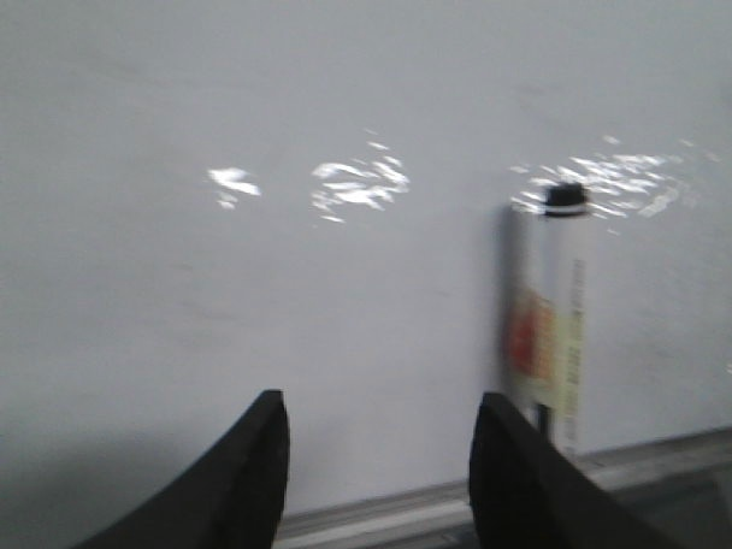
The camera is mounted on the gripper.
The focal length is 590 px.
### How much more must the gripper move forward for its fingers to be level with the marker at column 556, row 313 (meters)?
0.117 meters

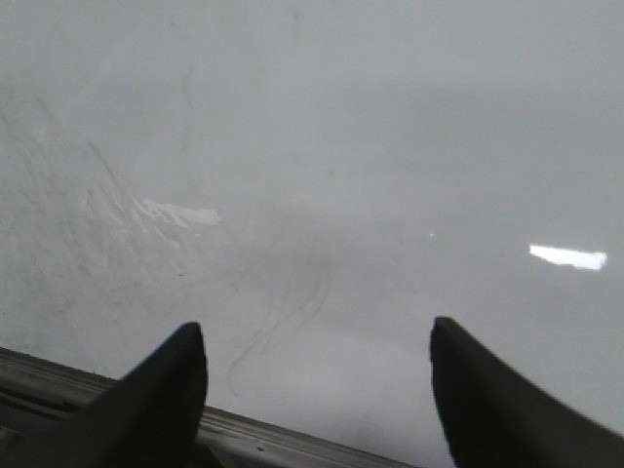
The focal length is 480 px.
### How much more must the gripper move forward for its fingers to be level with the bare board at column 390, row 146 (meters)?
0.121 meters

